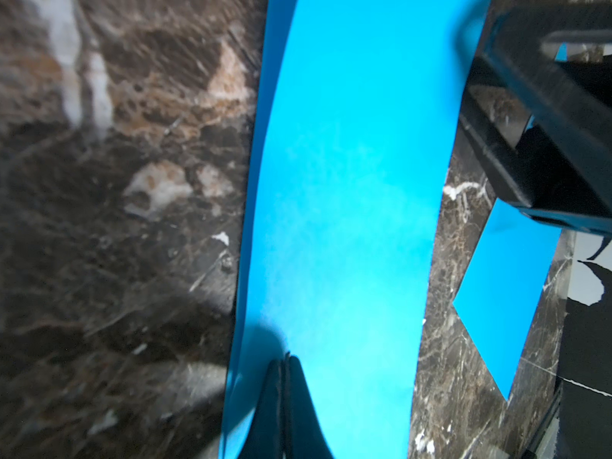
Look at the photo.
If I'm looking through this camera, how far away is point [413, 84]? Roughly is fine.
Answer:
106 mm
Please report the distance between the lens and point [278, 197]. Roughly is fine.
Answer:
85 mm
What's the additional depth of point [445, 148] compared with point [106, 286]? Roughly is fine.
Answer:
71 mm
Say which is nearer to the lens: point [336, 434] or point [156, 357].
Answer:
point [156, 357]
What's the depth to point [418, 237]? Roughly is fine.
Answer:
133 mm
